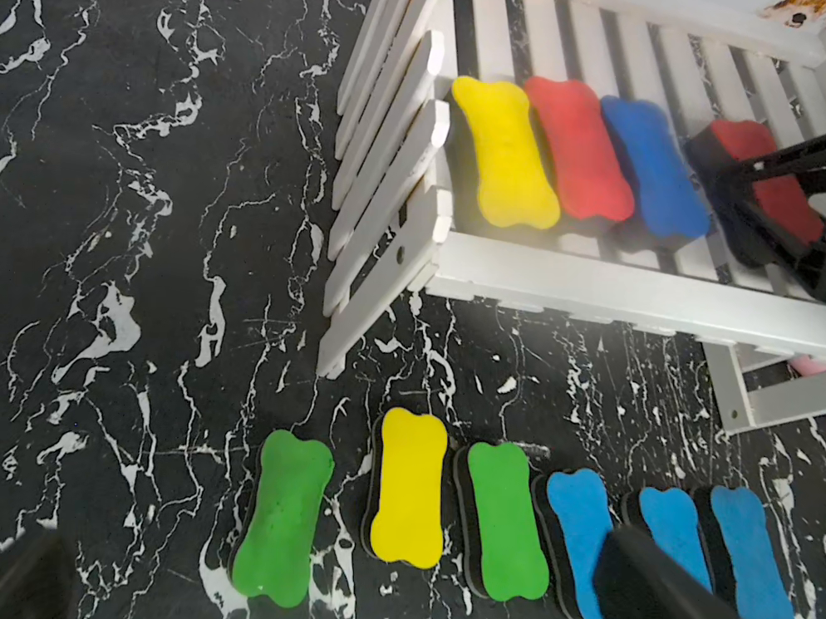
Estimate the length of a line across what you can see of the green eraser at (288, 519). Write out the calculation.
True size ≈ 3.1 cm
Edge pixels: (254, 511), (316, 527)
Size in the image = √((316 − 254)² + (527 − 511)²) = 64 px
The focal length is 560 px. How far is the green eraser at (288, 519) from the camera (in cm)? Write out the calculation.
Distance from the camera = focal length × true size / size in the image = 560 × 3.1 / 64 = 27.1 cm
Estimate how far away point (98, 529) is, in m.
0.270
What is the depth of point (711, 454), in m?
0.371
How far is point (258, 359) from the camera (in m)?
0.326
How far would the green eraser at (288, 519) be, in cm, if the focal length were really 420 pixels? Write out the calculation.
Distance from the camera = focal length × true size / size in the image = 420 × 3.1 / 64 = 20.3 cm
